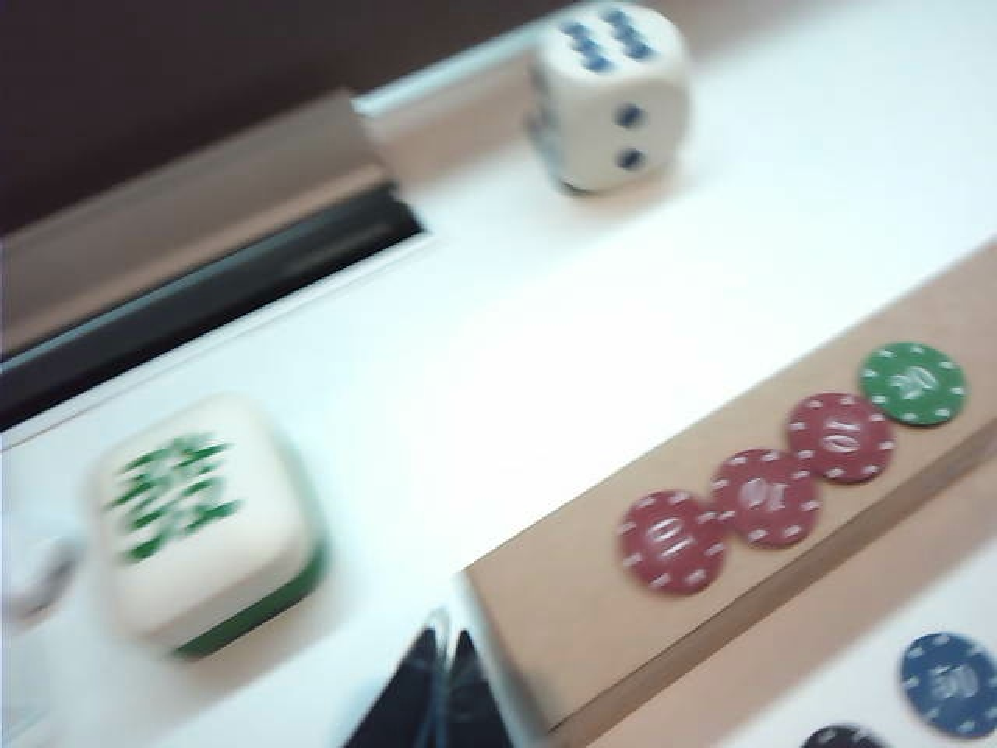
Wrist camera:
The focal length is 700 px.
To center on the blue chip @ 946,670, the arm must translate right.
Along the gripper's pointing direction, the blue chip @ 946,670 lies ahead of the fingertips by 0.127 m.
